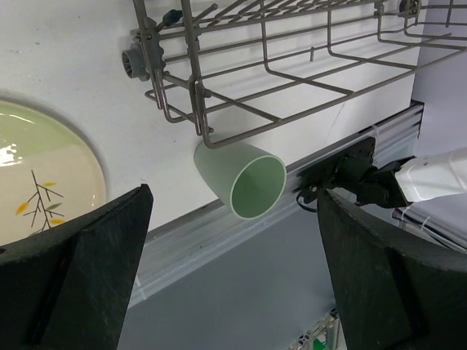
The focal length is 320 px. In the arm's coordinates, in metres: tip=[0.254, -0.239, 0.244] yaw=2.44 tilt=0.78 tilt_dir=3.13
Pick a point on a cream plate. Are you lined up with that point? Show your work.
Cream plate: pixel (45, 178)
Going straight down, the gripper lands at: (100, 98)
Error right in the picture ≈ -0.065 m
Error up in the picture ≈ -0.069 m
Picture right, in the arm's axes = (cos(yaw), sin(yaw)) = (cos(2.44), sin(2.44)) = (-0.764, 0.645)
Picture up, in the arm's axes = (-sin(yaw), cos(yaw)) = (-0.645, -0.764)
Move = error right × picture right + error up × picture up = -0.065 × (-0.764, 0.645) + (-0.069) × (-0.645, -0.764) = (0.094, 0.011) m
New position = tip + move = (0.254, -0.239) + (0.094, 0.011) = (0.348, -0.228) m
Length of the move = √(0.094² + 0.011²) = 0.095 m
Lined up (within 0.02 m)? 0.095 ≥ 0.02, so no
